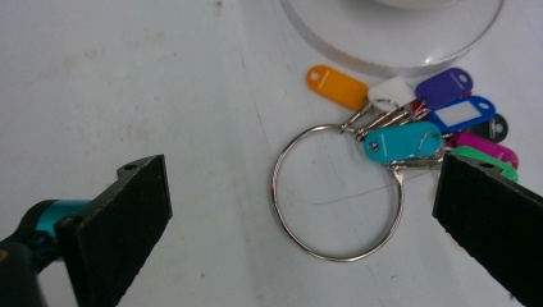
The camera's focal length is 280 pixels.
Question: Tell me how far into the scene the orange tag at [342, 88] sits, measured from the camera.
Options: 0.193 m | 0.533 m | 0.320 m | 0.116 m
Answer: 0.193 m

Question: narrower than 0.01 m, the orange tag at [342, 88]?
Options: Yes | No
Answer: No

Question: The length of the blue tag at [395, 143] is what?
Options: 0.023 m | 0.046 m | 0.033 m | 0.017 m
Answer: 0.046 m

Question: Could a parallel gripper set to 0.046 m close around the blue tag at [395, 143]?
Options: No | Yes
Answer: Yes

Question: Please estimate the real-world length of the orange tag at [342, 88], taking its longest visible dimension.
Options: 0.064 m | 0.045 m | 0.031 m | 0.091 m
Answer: 0.045 m

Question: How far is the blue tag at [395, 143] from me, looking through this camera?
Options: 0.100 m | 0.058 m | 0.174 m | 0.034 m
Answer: 0.174 m

